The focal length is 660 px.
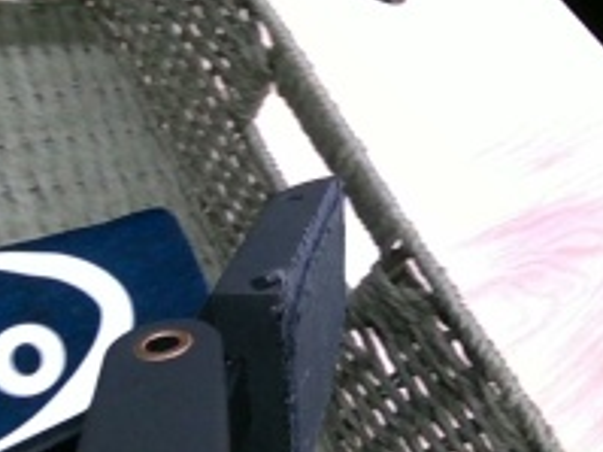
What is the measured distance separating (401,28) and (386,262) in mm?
327

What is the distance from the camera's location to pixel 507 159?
0.443 m

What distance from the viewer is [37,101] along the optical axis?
1.075 feet

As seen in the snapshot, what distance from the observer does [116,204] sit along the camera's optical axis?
0.310m

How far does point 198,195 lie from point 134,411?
0.261 meters

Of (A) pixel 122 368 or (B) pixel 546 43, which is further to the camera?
(B) pixel 546 43

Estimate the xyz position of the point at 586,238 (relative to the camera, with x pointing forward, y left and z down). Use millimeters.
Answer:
(426, -195, 9)

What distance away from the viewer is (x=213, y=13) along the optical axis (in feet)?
0.874

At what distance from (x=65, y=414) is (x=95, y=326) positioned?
0.028 meters

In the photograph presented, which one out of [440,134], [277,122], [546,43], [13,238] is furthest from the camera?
[546,43]

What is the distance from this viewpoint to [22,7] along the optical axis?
1.178 ft

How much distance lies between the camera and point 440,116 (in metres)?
0.446

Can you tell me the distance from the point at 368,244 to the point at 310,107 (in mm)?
143

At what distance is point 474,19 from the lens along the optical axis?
54.3 centimetres

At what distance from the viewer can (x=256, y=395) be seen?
0.258 feet

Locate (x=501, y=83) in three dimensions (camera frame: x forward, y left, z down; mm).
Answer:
(500, -158, -113)

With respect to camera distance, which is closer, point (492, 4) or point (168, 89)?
point (168, 89)

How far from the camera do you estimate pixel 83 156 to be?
0.319 meters

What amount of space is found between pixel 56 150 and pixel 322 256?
0.835 ft

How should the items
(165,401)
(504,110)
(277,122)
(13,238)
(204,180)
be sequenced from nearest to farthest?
(165,401), (13,238), (204,180), (277,122), (504,110)

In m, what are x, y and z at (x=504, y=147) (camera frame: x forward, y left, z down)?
(0.450, -0.144, -0.056)

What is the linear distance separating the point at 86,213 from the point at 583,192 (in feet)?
1.091

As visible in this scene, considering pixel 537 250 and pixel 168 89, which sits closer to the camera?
pixel 168 89
